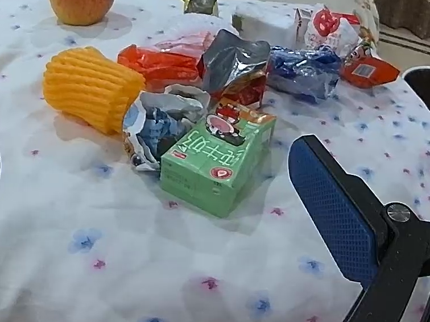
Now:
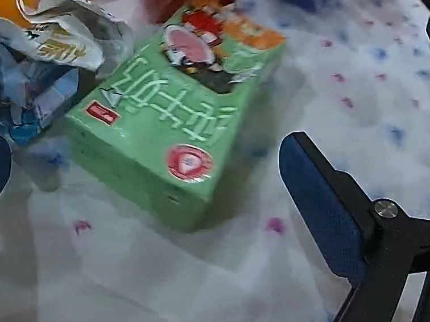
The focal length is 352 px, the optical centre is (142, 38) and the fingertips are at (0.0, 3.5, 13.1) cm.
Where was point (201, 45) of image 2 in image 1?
[227, 124]
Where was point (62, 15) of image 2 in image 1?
[178, 105]
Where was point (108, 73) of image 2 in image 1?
[180, 137]
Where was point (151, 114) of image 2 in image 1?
[202, 155]
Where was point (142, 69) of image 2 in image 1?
[196, 136]
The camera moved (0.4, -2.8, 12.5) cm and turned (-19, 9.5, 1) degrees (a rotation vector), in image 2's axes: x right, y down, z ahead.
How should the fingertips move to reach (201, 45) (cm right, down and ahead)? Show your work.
Same point in image 1: (227, 124)
Lens distortion: too large to triangulate
Estimated depth: about 12.7 cm
Right of the camera = (x - centre x) * depth / focal length = (201 - 142) * 12.7 / 352 = 2.1 cm
Down from the camera = (y - centre y) * depth / focal length = (45 - 38) * 12.7 / 352 = 0.3 cm
Offset = (right, down, depth) - fingertips = (2.1, 0.3, 12.7) - (0.0, 3.5, 13.1) = (2.1, -3.2, -0.4) cm
Would the fingertips close on that exact spot? no
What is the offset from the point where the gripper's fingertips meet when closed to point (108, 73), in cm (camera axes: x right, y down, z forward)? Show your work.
Same point in image 1: (180, 137)
Lens distortion: too large to triangulate
Estimated depth: about 11.5 cm
Right of the camera = (x - centre x) * depth / focal length = (108 - 142) * 11.5 / 352 = -1.1 cm
Down from the camera = (y - centre y) * depth / focal length = (73 - 38) * 11.5 / 352 = 1.1 cm
Offset = (right, down, depth) - fingertips = (-1.1, 1.1, 11.5) - (0.0, 3.5, 13.1) = (-1.1, -2.4, -1.6) cm
Would the fingertips close on that exact spot? no
